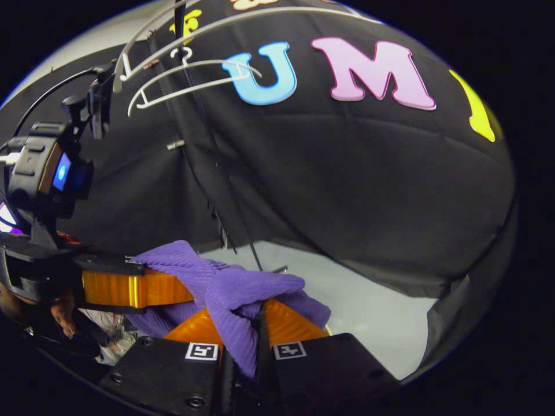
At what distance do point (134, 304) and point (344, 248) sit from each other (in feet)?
2.691

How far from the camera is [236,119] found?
0.682 meters

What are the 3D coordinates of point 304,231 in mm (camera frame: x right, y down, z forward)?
(131, 125, 873)

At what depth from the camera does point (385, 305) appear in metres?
0.595

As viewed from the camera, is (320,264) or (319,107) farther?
(320,264)

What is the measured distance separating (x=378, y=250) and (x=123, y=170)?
1.393 meters

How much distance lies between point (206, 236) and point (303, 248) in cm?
65.1

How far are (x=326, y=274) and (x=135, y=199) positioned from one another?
3.852ft

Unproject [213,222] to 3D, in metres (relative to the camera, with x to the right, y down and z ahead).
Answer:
(-0.409, 0.107, 1.127)

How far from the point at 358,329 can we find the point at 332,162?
737 millimetres

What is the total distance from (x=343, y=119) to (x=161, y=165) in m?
0.939

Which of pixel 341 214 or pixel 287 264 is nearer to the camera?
pixel 341 214

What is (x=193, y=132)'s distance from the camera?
2.705 feet

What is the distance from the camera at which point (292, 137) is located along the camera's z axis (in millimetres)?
613

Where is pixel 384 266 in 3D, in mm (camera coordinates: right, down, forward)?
(494, 282, 694)

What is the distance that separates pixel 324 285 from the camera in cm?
79.4

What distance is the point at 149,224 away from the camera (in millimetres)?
970

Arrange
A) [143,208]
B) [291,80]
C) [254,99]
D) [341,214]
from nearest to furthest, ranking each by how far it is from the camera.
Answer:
[291,80]
[254,99]
[341,214]
[143,208]

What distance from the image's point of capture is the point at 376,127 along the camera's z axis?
43.5 centimetres

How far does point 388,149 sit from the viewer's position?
0.455m

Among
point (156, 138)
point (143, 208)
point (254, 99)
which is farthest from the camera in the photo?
point (143, 208)

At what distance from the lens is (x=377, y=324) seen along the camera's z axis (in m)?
0.531
